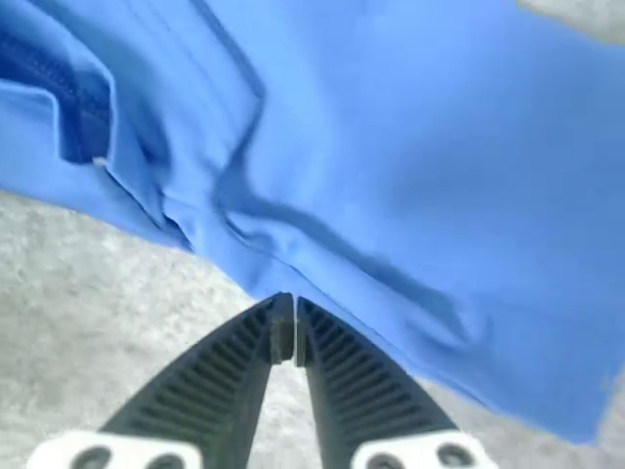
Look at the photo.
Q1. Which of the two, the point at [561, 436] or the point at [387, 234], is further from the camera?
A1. The point at [561, 436]

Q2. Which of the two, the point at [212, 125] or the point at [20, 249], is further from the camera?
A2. The point at [20, 249]

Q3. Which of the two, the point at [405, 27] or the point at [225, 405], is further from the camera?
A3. The point at [405, 27]

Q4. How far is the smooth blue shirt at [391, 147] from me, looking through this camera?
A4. Approx. 158 millimetres

